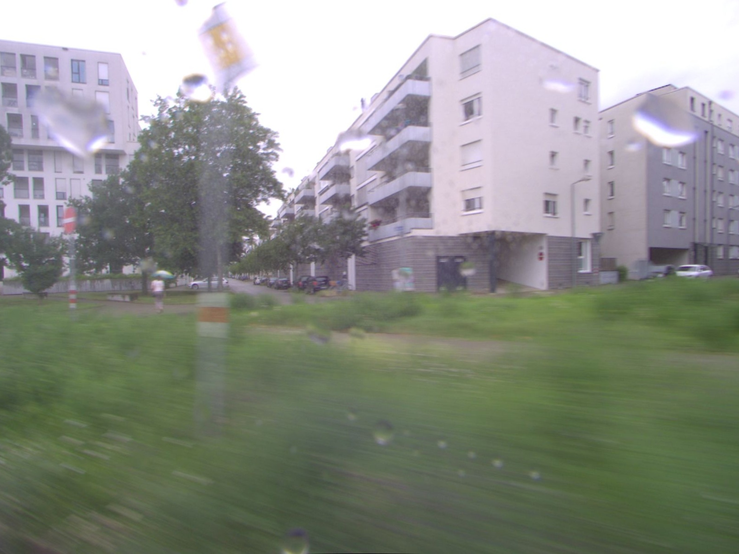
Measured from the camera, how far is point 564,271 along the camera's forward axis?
104 ft

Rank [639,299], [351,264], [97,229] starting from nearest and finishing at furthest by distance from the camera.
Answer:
[639,299] → [97,229] → [351,264]

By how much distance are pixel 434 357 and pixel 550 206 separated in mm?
28397

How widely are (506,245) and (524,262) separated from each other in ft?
8.54

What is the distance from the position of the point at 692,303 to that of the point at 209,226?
32.4m

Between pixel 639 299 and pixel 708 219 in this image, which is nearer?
pixel 639 299

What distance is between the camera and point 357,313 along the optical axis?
1119 cm

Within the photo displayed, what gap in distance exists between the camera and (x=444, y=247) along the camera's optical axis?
2918cm

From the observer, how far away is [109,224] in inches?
1301

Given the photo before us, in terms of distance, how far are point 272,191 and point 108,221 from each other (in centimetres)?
1233

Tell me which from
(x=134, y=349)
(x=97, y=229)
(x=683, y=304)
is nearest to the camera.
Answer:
(x=134, y=349)

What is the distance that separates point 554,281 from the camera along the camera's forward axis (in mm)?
31039

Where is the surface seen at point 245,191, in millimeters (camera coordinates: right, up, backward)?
(-9604, 6340, -35123)

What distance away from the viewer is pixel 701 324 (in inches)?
304

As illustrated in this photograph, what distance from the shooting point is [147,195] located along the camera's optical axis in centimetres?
3194

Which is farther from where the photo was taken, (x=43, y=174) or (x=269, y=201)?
(x=43, y=174)

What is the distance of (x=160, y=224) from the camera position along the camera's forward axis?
114 feet

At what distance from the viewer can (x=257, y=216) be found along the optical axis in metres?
35.8

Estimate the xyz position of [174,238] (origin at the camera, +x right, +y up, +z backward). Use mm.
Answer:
(-14749, 2750, -34048)

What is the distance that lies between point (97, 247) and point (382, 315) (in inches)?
1227

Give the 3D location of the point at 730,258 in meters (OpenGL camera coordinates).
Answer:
(41.64, 2.04, -53.17)

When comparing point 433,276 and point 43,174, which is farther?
point 43,174

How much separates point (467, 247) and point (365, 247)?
10675 millimetres
